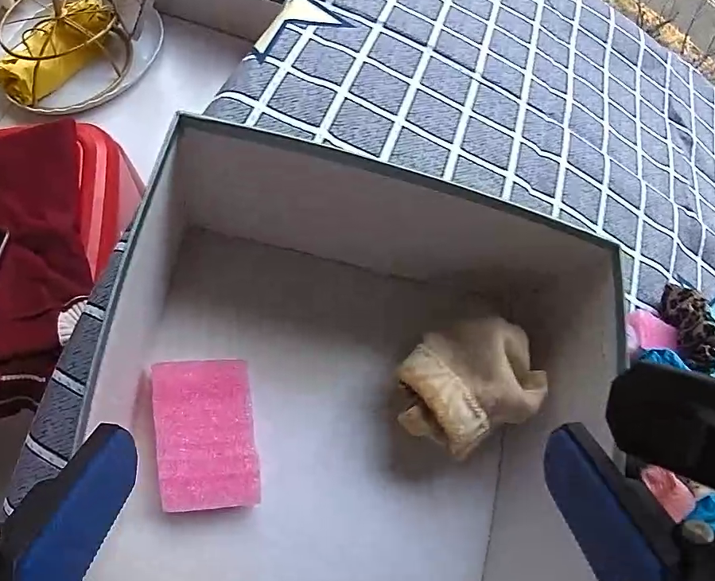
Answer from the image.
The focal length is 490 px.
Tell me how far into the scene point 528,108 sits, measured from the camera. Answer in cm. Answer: Approx. 35 cm.
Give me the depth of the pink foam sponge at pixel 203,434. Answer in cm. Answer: Approx. 20 cm.
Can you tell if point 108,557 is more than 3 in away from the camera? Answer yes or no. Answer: Yes.
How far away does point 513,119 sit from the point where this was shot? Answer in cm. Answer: Approx. 34 cm.
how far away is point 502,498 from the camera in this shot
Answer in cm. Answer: Approx. 25 cm.
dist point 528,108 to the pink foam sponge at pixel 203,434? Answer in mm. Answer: Approx. 327 mm.
